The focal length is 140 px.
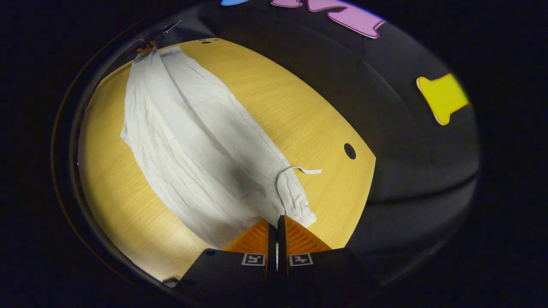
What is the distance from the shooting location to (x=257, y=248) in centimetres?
7.6

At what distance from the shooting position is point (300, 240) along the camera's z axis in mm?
87

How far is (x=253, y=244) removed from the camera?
0.081 m

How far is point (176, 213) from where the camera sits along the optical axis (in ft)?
0.412

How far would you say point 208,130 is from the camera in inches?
7.07

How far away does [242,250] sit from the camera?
0.072 meters

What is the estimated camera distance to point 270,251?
7.1cm
